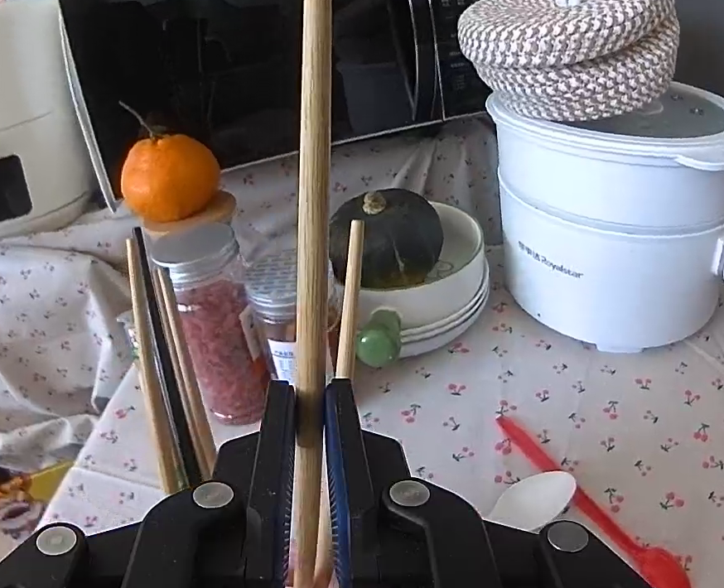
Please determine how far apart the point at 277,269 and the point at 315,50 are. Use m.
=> The real-world distance between the point at 277,269 and the point at 315,50 is approximately 0.231 m.
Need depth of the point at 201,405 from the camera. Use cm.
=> From the lens, the point at 201,405 is about 19.2 cm away.
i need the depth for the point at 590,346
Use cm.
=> The range from the camera to the point at 590,346 is 40.5 cm.
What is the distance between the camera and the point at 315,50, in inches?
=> From the lens, the point at 315,50 is about 4.5 in away.
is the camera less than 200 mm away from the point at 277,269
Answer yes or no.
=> No.
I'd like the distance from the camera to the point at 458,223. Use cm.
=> The point at 458,223 sits 45.0 cm from the camera.
